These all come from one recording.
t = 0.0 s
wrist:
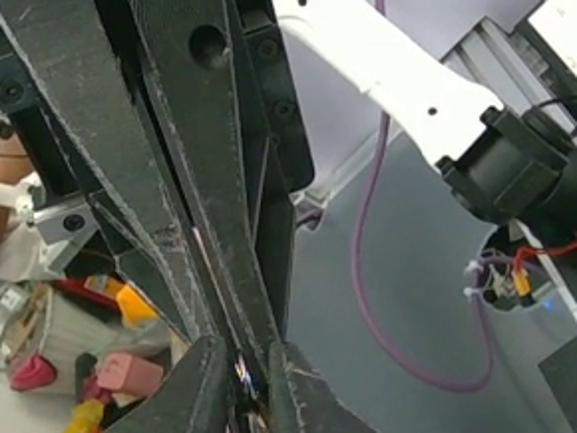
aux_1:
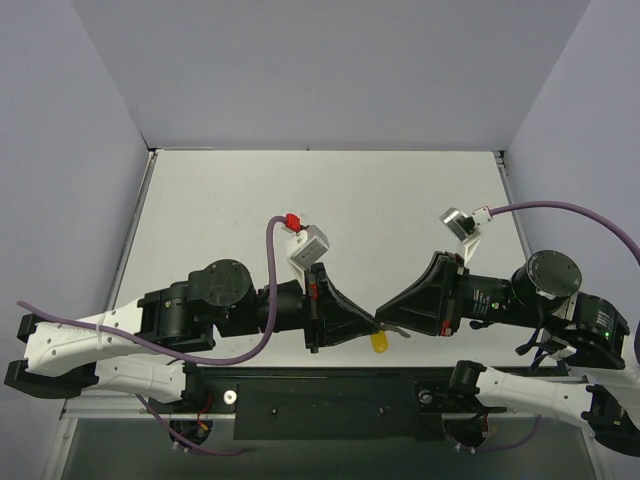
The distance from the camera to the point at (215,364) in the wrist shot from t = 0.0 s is 122 mm.
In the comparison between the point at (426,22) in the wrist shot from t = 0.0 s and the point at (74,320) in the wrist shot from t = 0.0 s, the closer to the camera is the point at (426,22) in the wrist shot from t = 0.0 s.
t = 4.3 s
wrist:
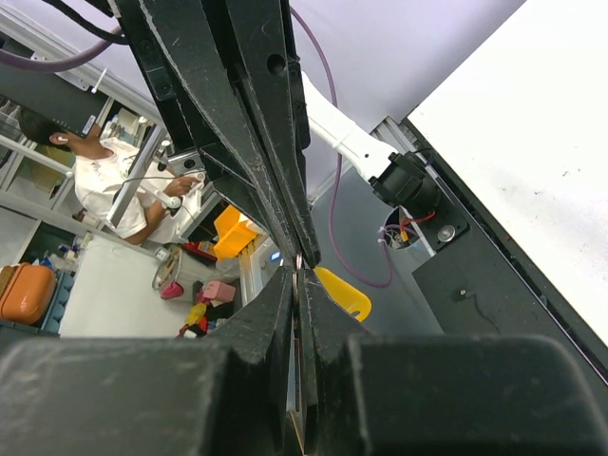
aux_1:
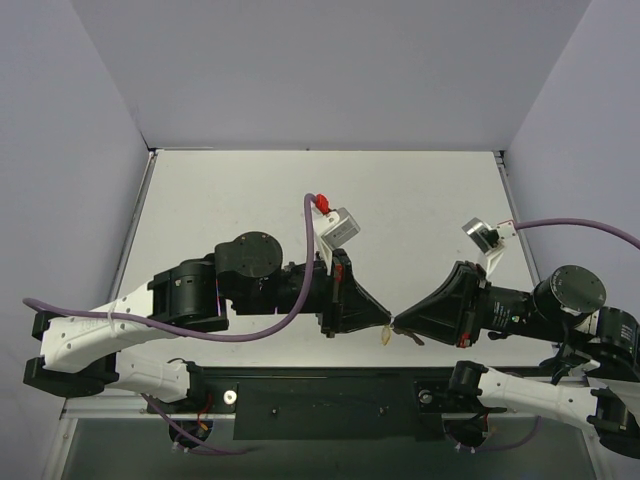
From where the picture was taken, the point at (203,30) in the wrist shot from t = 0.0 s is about 164 mm away.
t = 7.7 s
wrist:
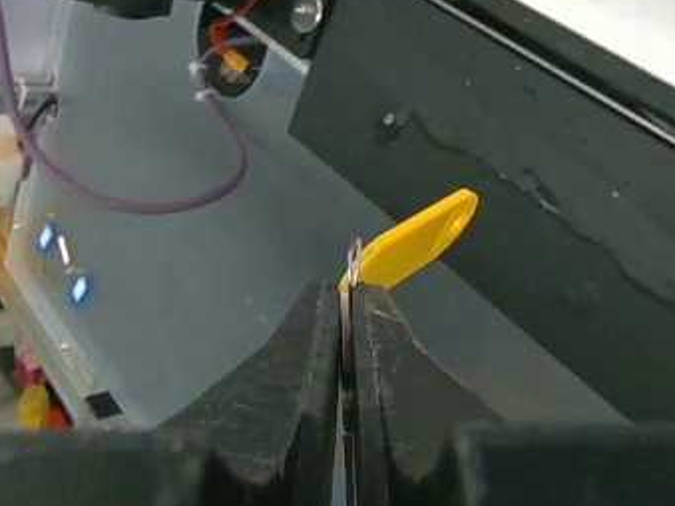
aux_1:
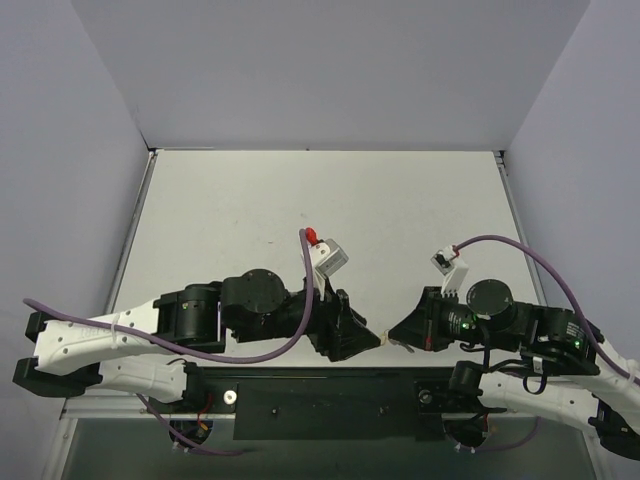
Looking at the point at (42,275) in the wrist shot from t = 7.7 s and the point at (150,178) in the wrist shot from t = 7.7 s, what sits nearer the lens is the point at (150,178) in the wrist shot from t = 7.7 s.
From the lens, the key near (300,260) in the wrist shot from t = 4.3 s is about 150 mm away.
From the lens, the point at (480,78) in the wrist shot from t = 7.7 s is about 447 mm away.
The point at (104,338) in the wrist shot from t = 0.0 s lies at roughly 2964 mm from the camera.
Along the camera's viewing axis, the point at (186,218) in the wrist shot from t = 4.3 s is 1512 mm out.
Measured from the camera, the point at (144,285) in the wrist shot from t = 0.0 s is 200 mm away.
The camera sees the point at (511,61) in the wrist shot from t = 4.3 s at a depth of 673 mm.
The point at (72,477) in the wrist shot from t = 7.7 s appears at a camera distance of 33 mm.
